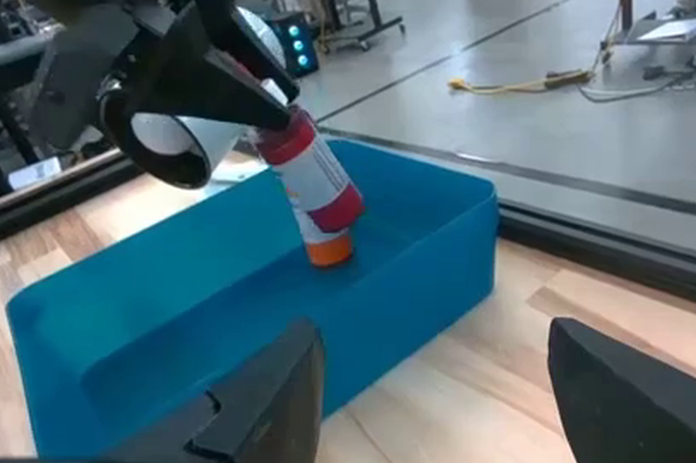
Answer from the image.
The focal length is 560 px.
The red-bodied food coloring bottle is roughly 3 centimeters across.
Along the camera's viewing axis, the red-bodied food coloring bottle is 33 centimeters out.
